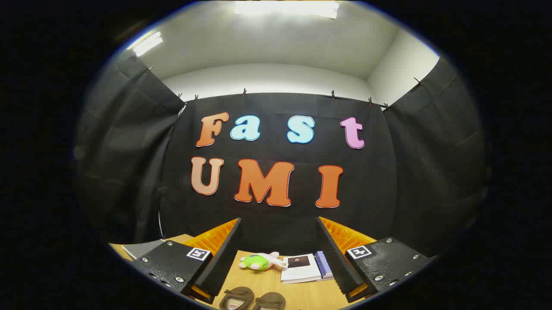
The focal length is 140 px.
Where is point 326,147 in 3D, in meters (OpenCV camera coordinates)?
(0.296, -0.097, 0.876)

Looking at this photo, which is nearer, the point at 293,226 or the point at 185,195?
the point at 293,226

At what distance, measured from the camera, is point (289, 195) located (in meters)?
0.802

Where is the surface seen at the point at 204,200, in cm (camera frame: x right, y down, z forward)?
(-51.1, 31.0, 82.6)

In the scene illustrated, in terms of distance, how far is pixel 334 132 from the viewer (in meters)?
0.903

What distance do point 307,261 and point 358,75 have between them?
2985 millimetres

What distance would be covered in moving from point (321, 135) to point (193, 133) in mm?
998

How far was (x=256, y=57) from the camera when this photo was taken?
5.567 feet

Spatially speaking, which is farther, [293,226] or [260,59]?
[260,59]

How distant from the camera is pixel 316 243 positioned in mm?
697

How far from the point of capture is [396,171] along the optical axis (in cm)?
76.6

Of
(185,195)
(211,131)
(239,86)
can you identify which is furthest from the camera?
(239,86)

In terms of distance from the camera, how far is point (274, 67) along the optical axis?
1.790 meters

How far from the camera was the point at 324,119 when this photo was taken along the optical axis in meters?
0.939

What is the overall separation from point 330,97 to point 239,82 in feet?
4.424

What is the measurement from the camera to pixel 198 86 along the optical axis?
1.623 m

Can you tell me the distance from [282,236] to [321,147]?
2.224ft
